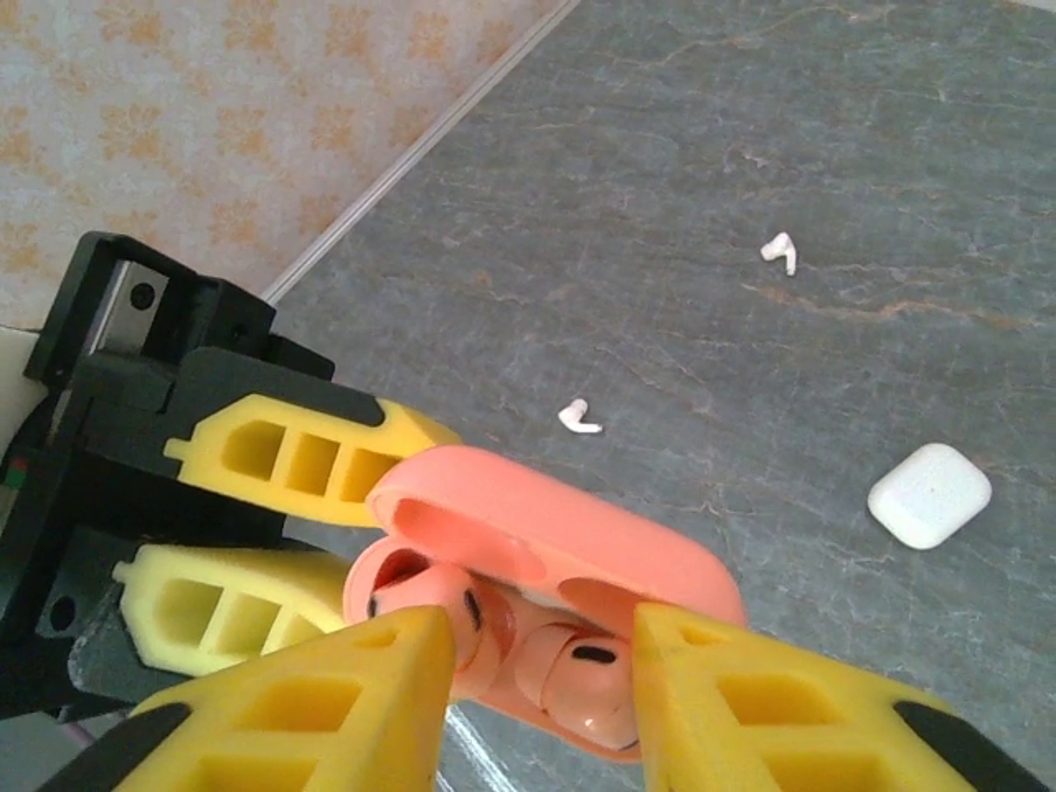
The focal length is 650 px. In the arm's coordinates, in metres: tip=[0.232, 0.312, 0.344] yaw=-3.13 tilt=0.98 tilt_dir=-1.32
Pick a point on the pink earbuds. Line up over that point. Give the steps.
Pink earbuds: pixel (578, 677)
Going straight down, the gripper lands at: (559, 641)
Gap right in the picture ≈ 0.004 m
Gap up in the picture ≈ -0.005 m
Picture right, in the arm's axes = (cos(yaw), sin(yaw)) = (cos(-3.13), sin(-3.13)) = (-1.000, -0.012)
Picture up, in the arm's axes = (-sin(yaw), cos(yaw)) = (0.012, -1.000)
Move = gap right · picture right + gap up · picture up = 0.004 · (-1.000, -0.012) + (-0.005) · (0.012, -1.000) = (-0.004, 0.005) m
New position = tip + move = (0.232, 0.312) + (-0.004, 0.005) = (0.228, 0.317) m
Distance to move = √((-0.004)² + 0.005²) = 0.006 m
Lined up before moving (within 0.02 m)? 0.006 < 0.02, so yes
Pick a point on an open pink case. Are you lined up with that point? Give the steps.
Open pink case: pixel (561, 528)
Going straight down, the gripper lands at: (559, 641)
Gap right in the picture ≈ 0.006 m
Gap up in the picture ≈ 0.013 m
Picture right, in the arm's axes = (cos(yaw), sin(yaw)) = (cos(-3.13), sin(-3.13)) = (-1.000, -0.012)
Picture up, in the arm's axes = (-sin(yaw), cos(yaw)) = (0.012, -1.000)
Move = gap right · picture right + gap up · picture up = 0.006 · (-1.000, -0.012) + 0.013 · (0.012, -1.000) = (-0.006, -0.013) m
New position = tip + move = (0.232, 0.312) + (-0.006, -0.013) = (0.226, 0.299) m
Distance to move = √((-0.006)² + (-0.013)²) = 0.014 m
Lined up (within 0.02 m)? 0.014 < 0.02, so yes
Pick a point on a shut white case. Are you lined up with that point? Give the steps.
Shut white case: pixel (928, 494)
Going straight down, the gripper lands at: (559, 641)
Gap right in the picture ≈ 0.125 m
Gap up in the picture ≈ 0.103 m
Picture right, in the arm's axes = (cos(yaw), sin(yaw)) = (cos(-3.13), sin(-3.13)) = (-1.000, -0.012)
Picture up, in the arm's axes = (-sin(yaw), cos(yaw)) = (0.012, -1.000)
Move = gap right · picture right + gap up · picture up = 0.125 · (-1.000, -0.012) + 0.103 · (0.012, -1.000) = (-0.124, -0.104) m
New position = tip + move = (0.232, 0.312) + (-0.124, -0.104) = (0.108, 0.208) m
Distance to move = √((-0.124)² + (-0.104)²) = 0.162 m
Lined up (within 0.02 m)? 0.162 ≥ 0.02, so no
